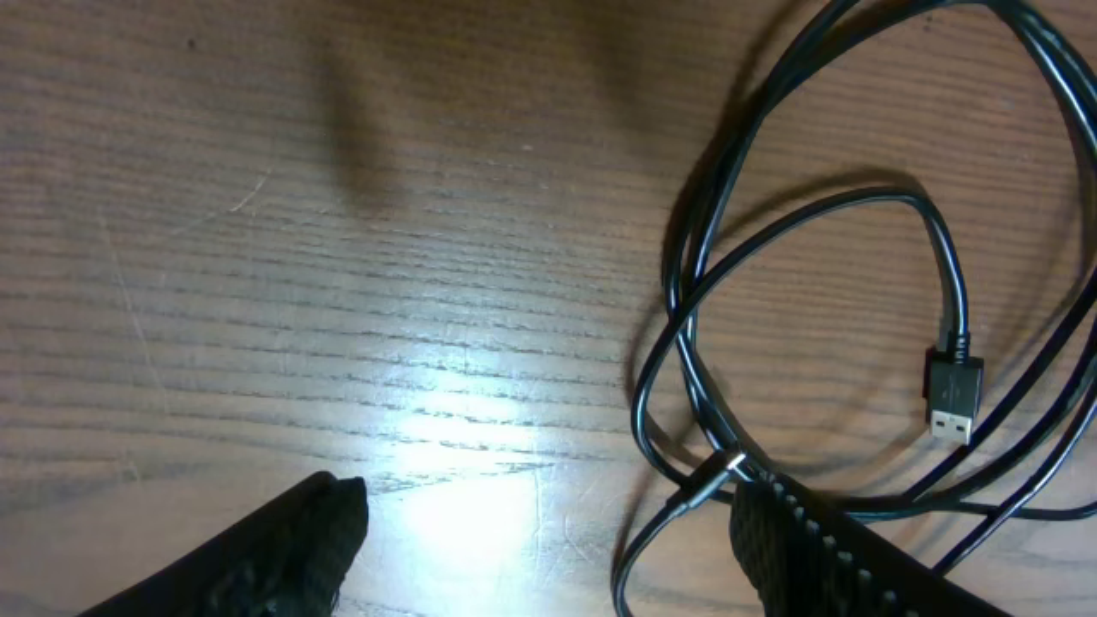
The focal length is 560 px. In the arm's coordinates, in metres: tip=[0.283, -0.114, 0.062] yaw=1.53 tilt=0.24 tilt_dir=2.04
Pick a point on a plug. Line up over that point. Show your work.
Plug: pixel (953, 374)
Spot straight below the gripper: (496, 341)
Gap right in the picture ≈ 0.158 m
Gap up in the picture ≈ -0.020 m
Picture right, in the arm's axes = (cos(yaw), sin(yaw)) = (cos(1.53), sin(1.53)) = (0.041, 0.999)
Picture up, in the arm's axes = (-sin(yaw), cos(yaw)) = (-0.999, 0.041)
Move = gap right · picture right + gap up · picture up = 0.158 · (0.041, 0.999) + (-0.020) · (-0.999, 0.041) = (0.026, 0.157) m
Target = tip + move = (0.283, -0.114) + (0.026, 0.157) = (0.309, 0.043) m
Distance to move = √(0.026² + 0.157²) = 0.159 m
Lined up before the move (within 0.02 m)? 0.159 ≥ 0.02, so no
